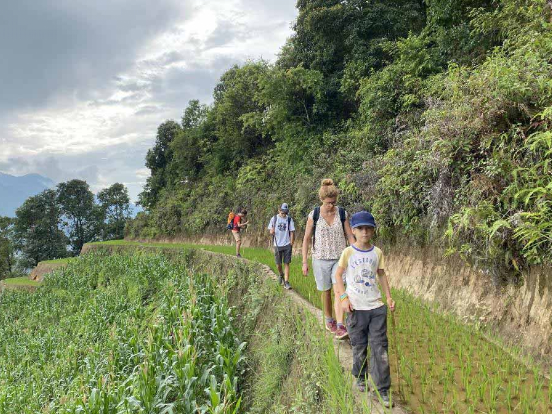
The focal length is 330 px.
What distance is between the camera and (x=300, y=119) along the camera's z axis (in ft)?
58.2

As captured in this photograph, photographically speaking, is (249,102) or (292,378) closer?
(292,378)

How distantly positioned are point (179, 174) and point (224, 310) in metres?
26.4

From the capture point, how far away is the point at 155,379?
18.5ft

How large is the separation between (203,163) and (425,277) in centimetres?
2583

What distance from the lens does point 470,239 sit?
5080 millimetres

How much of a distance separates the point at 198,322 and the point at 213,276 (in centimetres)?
394

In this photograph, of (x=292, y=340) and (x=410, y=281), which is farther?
(x=410, y=281)

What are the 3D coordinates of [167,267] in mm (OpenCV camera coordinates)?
(-5066, 2800, 14984)

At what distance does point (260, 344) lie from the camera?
639cm

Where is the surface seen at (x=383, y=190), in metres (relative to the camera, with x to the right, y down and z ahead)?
(2.51, -0.38, 7.70)

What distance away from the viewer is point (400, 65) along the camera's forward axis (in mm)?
10777

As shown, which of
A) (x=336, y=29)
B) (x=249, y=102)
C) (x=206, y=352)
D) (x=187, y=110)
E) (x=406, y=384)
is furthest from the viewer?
(x=187, y=110)

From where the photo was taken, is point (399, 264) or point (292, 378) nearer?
point (292, 378)

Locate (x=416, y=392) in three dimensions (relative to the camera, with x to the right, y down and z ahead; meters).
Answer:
(1.33, 1.77, 3.16)

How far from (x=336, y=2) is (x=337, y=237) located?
16.1m

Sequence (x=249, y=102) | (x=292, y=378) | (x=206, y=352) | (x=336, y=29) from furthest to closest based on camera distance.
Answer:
(x=249, y=102)
(x=336, y=29)
(x=206, y=352)
(x=292, y=378)

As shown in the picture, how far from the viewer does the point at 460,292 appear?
5382 millimetres

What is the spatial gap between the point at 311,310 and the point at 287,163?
12793mm

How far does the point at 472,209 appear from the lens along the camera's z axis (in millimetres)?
4622

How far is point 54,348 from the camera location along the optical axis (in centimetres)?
1121

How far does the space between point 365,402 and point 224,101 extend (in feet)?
86.4

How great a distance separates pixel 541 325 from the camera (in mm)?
3820
